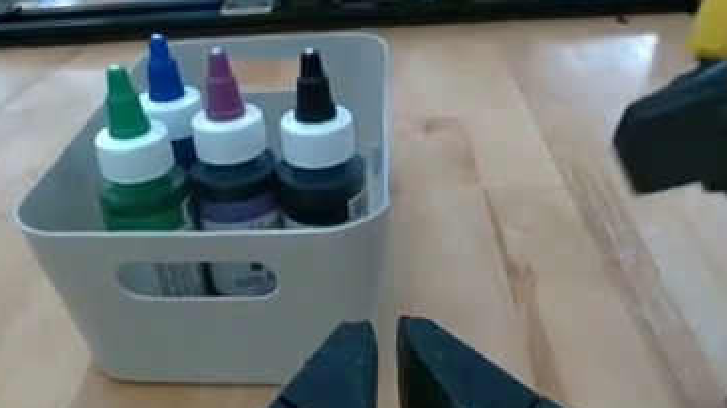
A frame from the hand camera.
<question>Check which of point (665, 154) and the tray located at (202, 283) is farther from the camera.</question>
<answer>The tray located at (202, 283)</answer>
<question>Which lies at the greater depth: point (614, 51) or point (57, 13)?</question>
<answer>Point (57, 13)</answer>
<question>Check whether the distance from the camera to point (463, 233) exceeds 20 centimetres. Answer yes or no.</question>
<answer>Yes</answer>
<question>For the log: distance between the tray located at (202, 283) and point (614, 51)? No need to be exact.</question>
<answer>44 centimetres</answer>
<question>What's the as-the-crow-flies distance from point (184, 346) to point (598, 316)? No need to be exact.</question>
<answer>18 centimetres</answer>
